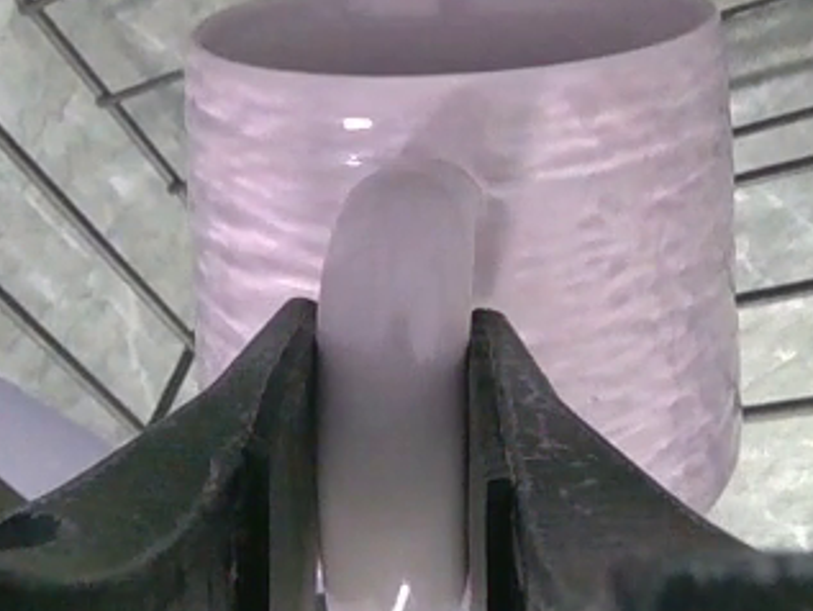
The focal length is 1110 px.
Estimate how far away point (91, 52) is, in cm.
29.9
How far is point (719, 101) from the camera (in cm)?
17.5
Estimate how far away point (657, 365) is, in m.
0.176
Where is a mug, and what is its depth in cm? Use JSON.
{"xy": [455, 188], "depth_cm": 13.8}
